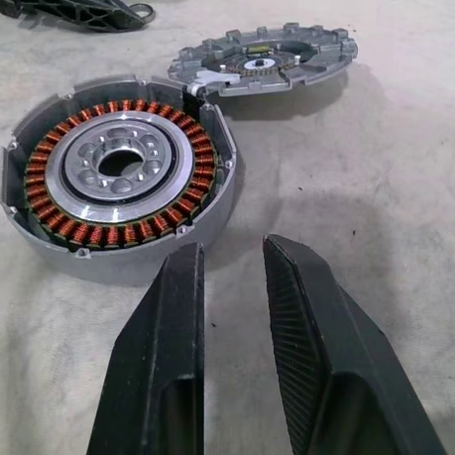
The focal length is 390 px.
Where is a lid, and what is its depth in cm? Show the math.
Pixel: (264, 60)
Edges: (168, 72), (357, 47)
Span in the image = sqrt((357 - 168)^2 + (72 - 47)^2) = 191 px
True span ≈ 8.9 cm
Depth = focal length * true span / span in the image = 390 * 8.9 / 191 = 18.2 cm
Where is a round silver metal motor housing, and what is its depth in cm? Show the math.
Pixel: (91, 192)
Edges: (2, 170), (233, 187)
Span in the image = sqrt((233 - 2)^2 + (187 - 170)^2) = 232 px
True span ≈ 8.7 cm
Depth = focal length * true span / span in the image = 390 * 8.7 / 232 = 14.6 cm
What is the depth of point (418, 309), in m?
0.14
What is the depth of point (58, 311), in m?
0.14
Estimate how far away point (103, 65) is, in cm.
22.2
